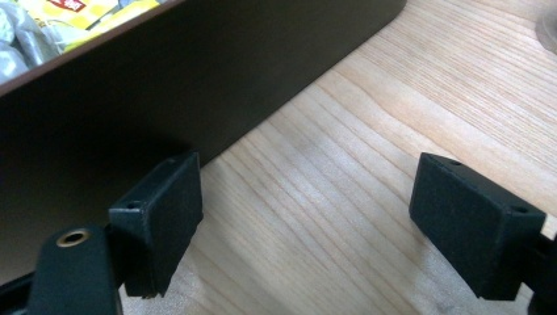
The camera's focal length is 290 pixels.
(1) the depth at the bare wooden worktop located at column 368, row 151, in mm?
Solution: approx. 114 mm
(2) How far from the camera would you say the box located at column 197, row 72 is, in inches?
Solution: approx. 3.0 in
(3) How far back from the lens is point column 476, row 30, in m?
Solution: approx. 0.147 m
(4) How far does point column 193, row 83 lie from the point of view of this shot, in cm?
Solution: approx. 7.7 cm
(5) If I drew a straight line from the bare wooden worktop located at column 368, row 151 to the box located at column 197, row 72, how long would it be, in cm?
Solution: approx. 7.2 cm
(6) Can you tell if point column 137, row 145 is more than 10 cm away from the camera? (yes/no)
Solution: no
